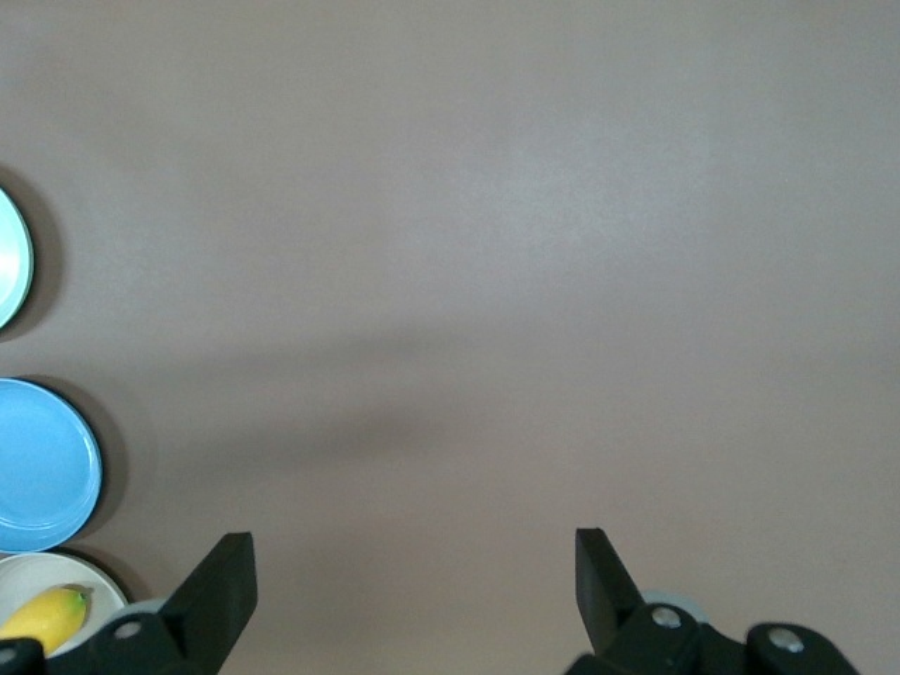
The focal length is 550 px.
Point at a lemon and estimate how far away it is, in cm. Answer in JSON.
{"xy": [51, 618], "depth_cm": 56.2}
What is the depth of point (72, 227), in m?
0.570
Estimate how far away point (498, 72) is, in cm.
53.6
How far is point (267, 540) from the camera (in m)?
0.609
